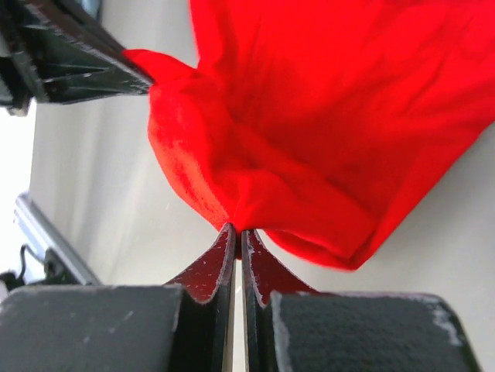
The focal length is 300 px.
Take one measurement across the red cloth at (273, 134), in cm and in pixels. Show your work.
Actual size ≈ 22.8 cm
Edge pixels: (149, 134), (478, 134)
Apparent size = 478 − 149 = 329 px
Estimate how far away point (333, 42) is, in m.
0.26
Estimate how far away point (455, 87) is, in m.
0.21
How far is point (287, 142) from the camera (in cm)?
29.3
